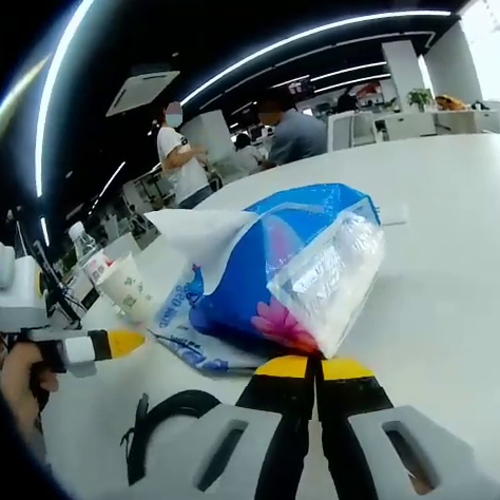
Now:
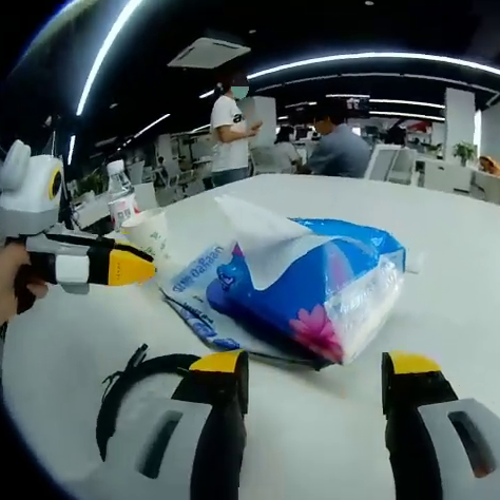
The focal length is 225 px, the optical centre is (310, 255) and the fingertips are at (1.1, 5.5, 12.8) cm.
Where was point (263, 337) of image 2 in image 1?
[248, 347]
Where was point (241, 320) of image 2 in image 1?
[225, 336]
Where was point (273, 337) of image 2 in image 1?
[256, 344]
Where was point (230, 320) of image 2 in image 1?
[215, 339]
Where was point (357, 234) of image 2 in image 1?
[304, 198]
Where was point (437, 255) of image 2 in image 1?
[418, 204]
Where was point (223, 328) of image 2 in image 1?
[210, 350]
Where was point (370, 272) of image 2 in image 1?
[324, 233]
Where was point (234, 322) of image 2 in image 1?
[219, 340]
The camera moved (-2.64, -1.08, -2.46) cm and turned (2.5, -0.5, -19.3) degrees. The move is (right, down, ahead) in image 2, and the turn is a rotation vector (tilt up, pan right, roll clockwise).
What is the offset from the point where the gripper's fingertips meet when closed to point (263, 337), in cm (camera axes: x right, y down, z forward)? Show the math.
In image 1: (248, 347)
Lens distortion: too large to triangulate
Depth ~ 17.4 cm
Right of the camera ~ -3.9 cm
Down from the camera ~ 6.8 cm
Offset = (right, down, depth) - fingertips = (-3.9, 6.8, 17.4) - (1.1, 5.5, 12.8) = (-5.0, 1.3, 4.6) cm
Would closing now pinch that exact spot? no
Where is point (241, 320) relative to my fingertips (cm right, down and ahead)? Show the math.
In image 1: (225, 336)
Lens distortion: too large to triangulate
Depth ~ 18.8 cm
Right of the camera ~ -6.2 cm
Down from the camera ~ 5.8 cm
Offset = (right, down, depth) - fingertips = (-6.2, 5.8, 18.8) - (1.1, 5.5, 12.8) = (-7.3, 0.3, 6.0) cm
Would closing now pinch that exact spot? no
